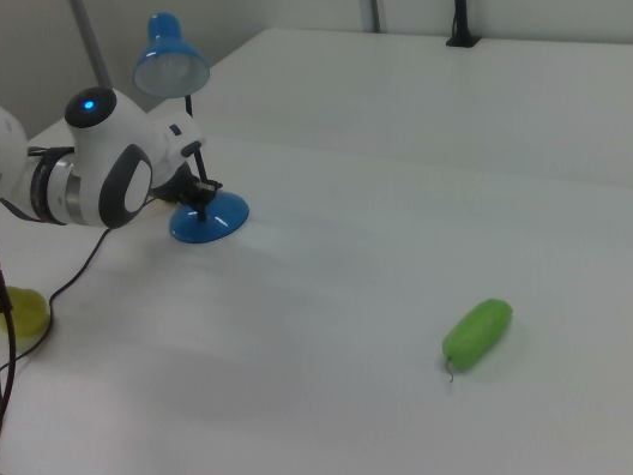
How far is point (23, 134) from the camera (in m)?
0.762
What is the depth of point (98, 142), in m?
0.928
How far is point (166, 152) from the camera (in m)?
1.047
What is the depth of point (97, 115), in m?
0.926
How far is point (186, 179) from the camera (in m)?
1.126
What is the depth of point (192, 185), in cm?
114.5
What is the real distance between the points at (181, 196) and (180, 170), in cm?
6.9
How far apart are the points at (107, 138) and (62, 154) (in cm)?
8.9
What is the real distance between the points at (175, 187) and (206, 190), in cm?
6.4
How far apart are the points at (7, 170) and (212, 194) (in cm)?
44.2
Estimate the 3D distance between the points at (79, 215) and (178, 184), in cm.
19.2
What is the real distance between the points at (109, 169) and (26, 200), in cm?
12.0
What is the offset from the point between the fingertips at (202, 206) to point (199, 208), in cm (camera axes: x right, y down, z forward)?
0.2, 0.1, -2.5
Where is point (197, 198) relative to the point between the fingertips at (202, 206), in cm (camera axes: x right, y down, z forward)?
0.4, -1.5, -5.1
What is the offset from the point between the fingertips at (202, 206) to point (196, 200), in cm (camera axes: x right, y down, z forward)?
0.4, -1.1, -5.7
